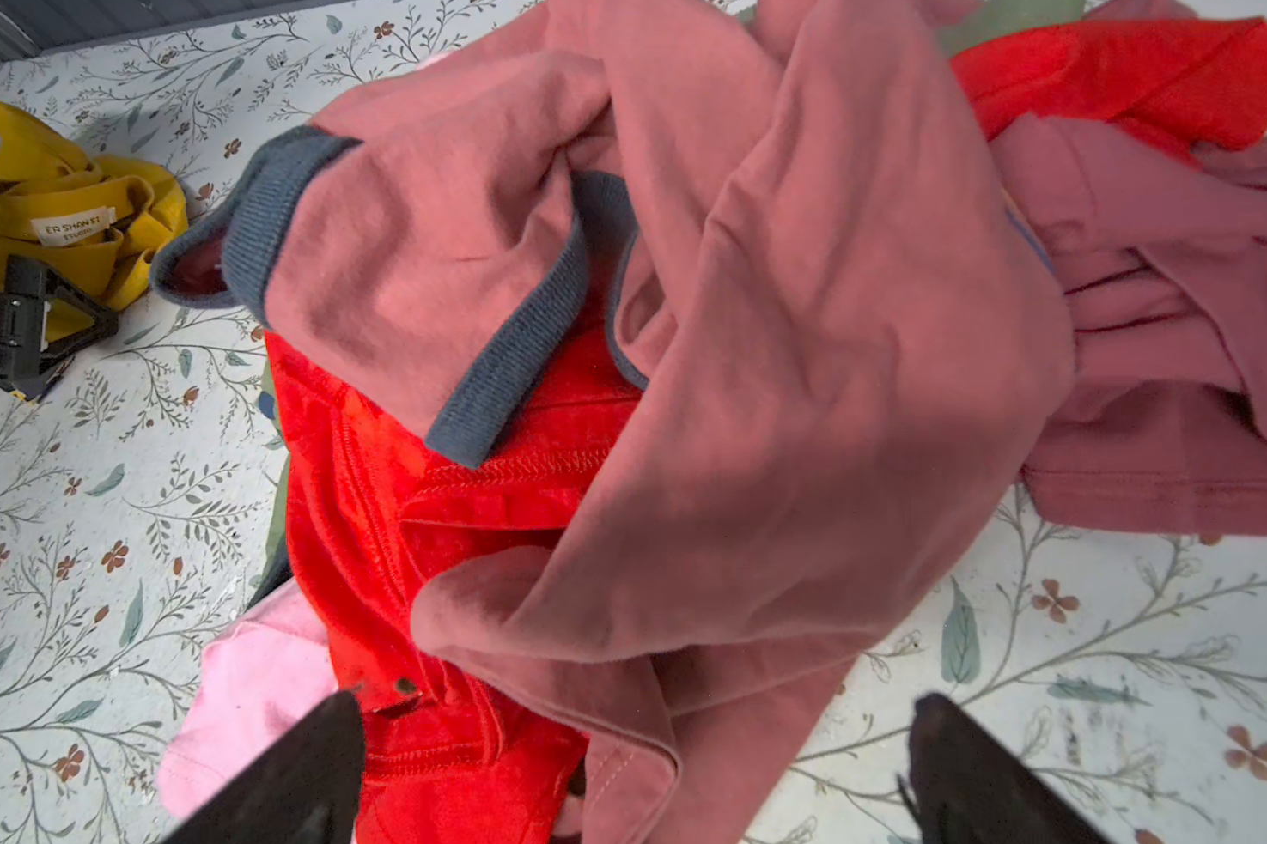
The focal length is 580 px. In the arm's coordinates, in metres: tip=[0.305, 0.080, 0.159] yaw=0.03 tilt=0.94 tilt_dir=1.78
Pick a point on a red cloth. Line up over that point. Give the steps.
Red cloth: pixel (470, 770)
Spot straight below the gripper: (713, 710)
Offset right in the picture ~ -0.074 m
Offset up in the picture ~ -0.015 m
Picture right, in the arm's axes = (cos(yaw), sin(yaw)) = (cos(0.03), sin(0.03)) = (1.000, 0.030)
Picture up, in the arm's axes = (-sin(yaw), cos(yaw)) = (-0.030, 1.000)
Move = offset right * picture right + offset up * picture up = -0.074 * (1.000, 0.030) + (-0.015) * (-0.030, 1.000) = (-0.074, -0.017) m
Target = tip + move = (0.305, 0.080) + (-0.074, -0.017) = (0.231, 0.063) m
Length of the move = sqrt((-0.074)**2 + (-0.017)**2) = 0.076 m
Lined up already (within 0.02 m)? 0.076 >= 0.02, so no
